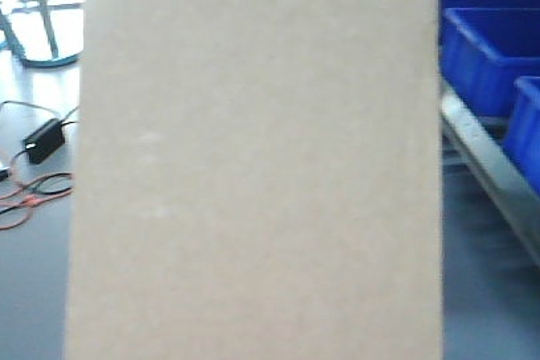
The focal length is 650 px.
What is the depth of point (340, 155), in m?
0.082
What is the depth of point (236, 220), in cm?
8.3
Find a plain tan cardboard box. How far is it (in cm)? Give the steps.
Pixel: (256, 229)
Edge pixels: (69, 283), (441, 283)
Span in the image = 441 - 69 = 372 px
True span: about 4.6 cm
Distance from the camera = focal length * true span / span in the image = 650 * 4.6 / 372 = 8.0 cm
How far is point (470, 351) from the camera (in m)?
1.062
